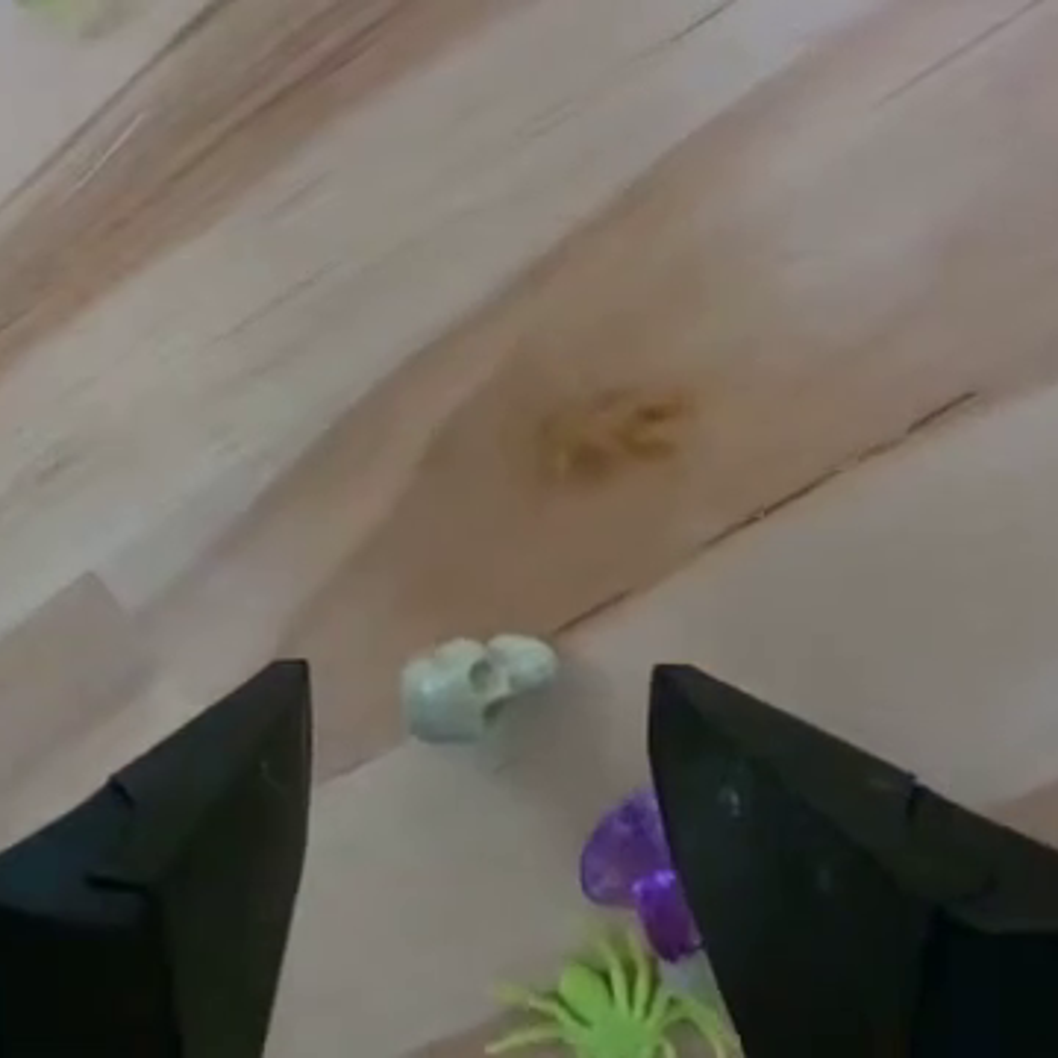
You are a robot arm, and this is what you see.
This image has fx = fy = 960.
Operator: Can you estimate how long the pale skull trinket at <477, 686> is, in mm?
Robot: It measures roughly 20 mm.
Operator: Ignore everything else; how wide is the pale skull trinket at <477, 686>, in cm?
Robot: 1.2 cm or so.
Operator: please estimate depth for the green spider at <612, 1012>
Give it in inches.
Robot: Depth: 5.3 in.
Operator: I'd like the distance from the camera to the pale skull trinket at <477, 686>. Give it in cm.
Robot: Roughly 12.2 cm from the viewpoint.
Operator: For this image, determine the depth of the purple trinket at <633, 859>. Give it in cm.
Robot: Estimated at 12.6 cm.
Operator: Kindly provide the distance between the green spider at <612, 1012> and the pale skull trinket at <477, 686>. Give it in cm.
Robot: About 5.3 cm.
